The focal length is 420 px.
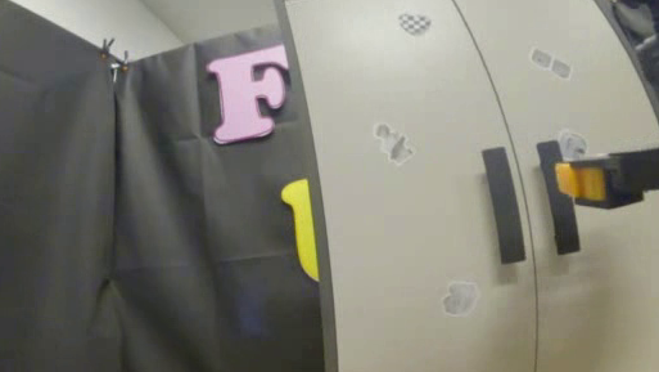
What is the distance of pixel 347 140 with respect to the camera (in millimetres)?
546

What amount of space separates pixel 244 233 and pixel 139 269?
335 millimetres

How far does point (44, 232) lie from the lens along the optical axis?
78.0cm

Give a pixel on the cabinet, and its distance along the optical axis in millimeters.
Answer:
[412, 256], 496 millimeters

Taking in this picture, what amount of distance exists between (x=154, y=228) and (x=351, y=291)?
0.772 metres

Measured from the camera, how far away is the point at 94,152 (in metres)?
1.033

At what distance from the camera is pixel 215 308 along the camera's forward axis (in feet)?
3.361

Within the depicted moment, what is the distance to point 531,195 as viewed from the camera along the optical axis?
0.474 meters

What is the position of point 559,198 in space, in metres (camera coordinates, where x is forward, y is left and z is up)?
(0.425, -0.271, -0.011)

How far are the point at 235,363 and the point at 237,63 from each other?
0.996 metres

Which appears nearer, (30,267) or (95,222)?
(30,267)

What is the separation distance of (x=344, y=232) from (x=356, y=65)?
0.264 meters

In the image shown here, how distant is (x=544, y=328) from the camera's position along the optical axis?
1.416 feet

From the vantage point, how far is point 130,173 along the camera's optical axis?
3.624 ft

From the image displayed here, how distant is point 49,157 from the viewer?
2.760ft

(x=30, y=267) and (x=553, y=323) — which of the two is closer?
(x=553, y=323)

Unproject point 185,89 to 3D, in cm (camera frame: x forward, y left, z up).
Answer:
(117.7, 42.7, 34.5)

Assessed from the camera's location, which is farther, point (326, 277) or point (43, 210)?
point (43, 210)
